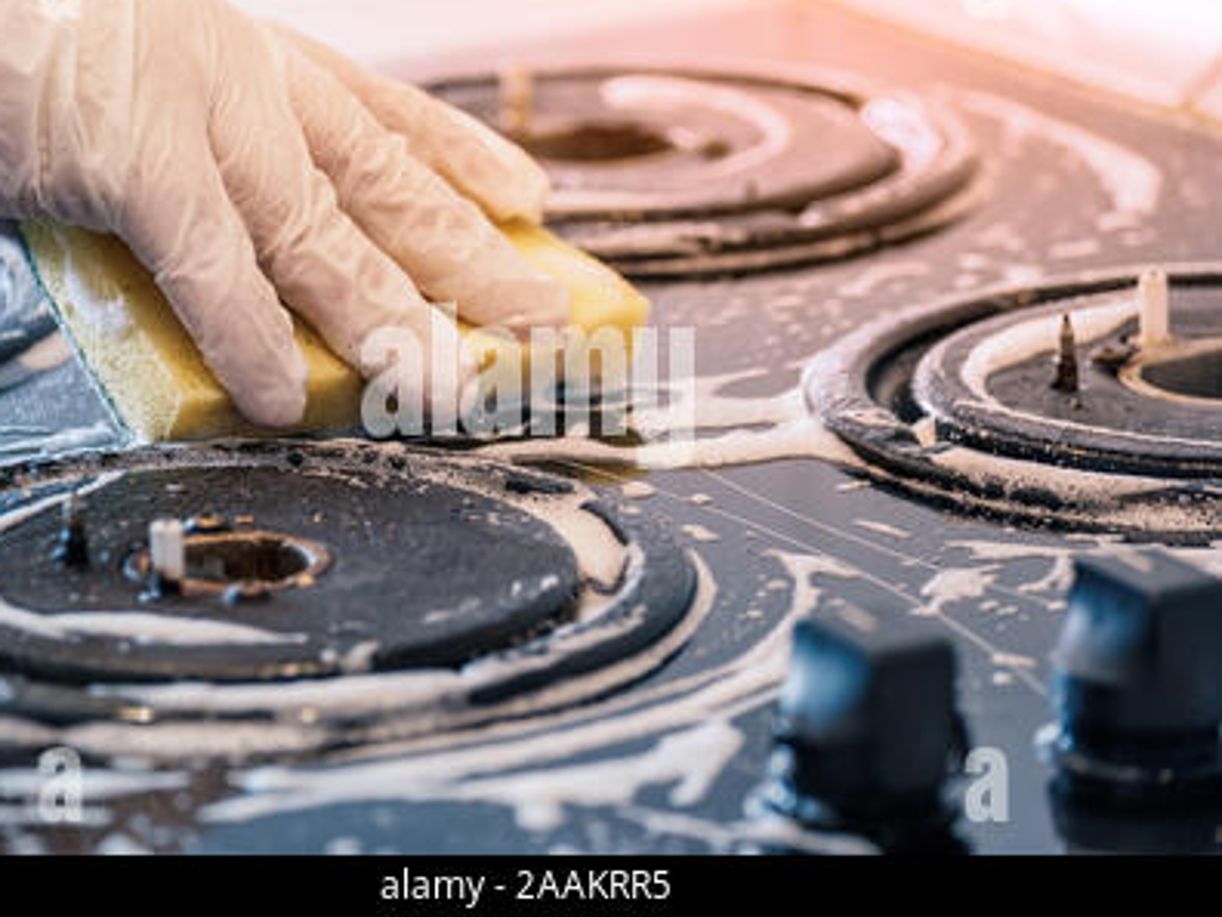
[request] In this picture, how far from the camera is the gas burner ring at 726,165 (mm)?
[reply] 787 millimeters
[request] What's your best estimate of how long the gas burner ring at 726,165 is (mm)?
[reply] 128 millimeters
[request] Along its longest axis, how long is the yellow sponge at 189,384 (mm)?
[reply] 107 millimeters
